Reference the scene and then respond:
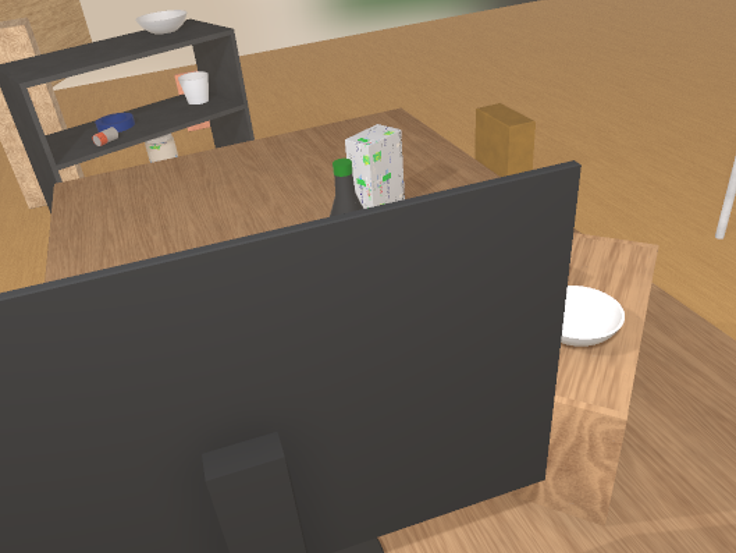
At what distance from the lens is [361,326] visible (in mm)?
432

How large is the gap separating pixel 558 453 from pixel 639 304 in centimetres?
20.6

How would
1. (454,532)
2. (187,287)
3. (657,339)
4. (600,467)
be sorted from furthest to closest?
(657,339)
(454,532)
(600,467)
(187,287)

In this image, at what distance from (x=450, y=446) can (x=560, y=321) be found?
5.46 inches

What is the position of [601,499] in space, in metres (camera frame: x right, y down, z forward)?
(0.242, 0.231, 0.663)

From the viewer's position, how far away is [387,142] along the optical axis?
122.5 centimetres

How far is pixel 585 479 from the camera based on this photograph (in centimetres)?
65.9

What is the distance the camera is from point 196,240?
1.27 meters

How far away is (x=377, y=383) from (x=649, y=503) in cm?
41.9

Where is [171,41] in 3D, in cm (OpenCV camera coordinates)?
(-54.1, -64.8, 171.6)

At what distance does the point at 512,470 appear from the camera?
57.5 centimetres

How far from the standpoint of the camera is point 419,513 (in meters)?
0.56

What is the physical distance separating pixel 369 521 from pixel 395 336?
0.20 metres

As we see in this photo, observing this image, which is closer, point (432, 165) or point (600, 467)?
point (600, 467)

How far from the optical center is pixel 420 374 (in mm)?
474

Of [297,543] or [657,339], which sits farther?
[657,339]

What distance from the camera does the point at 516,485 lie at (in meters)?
0.59
